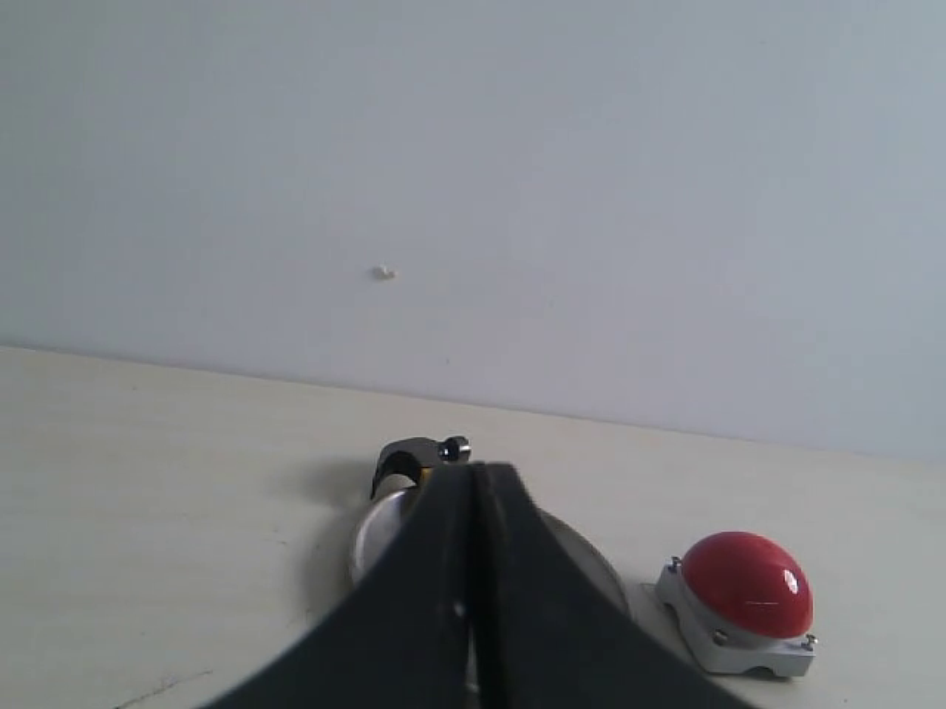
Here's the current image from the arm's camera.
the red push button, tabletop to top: 2.9 inches
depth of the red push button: 19.5 inches
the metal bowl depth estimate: 20.5 inches
